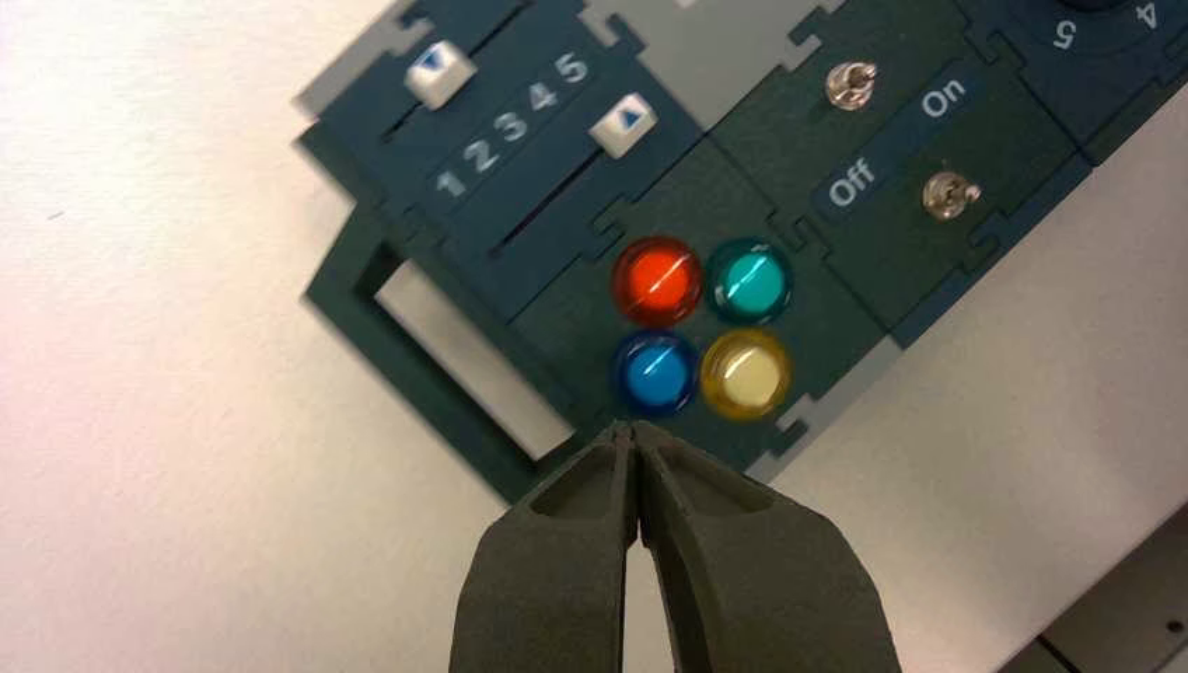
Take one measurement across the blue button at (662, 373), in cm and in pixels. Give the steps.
True span: about 2.8 cm
Edge pixels: (615, 373), (695, 373)
Apparent span = 695 - 615 = 80 px
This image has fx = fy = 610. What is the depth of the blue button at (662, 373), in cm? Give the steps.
Depth = focal length * true span / apparent span = 610 * 2.8 / 80 = 21.4 cm
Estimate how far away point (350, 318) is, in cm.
21.7
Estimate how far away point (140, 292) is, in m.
0.30
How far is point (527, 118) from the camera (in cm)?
21.5
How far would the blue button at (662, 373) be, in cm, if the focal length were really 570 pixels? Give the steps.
Depth = focal length * true span / apparent span = 570 * 2.8 / 80 = 19.9 cm
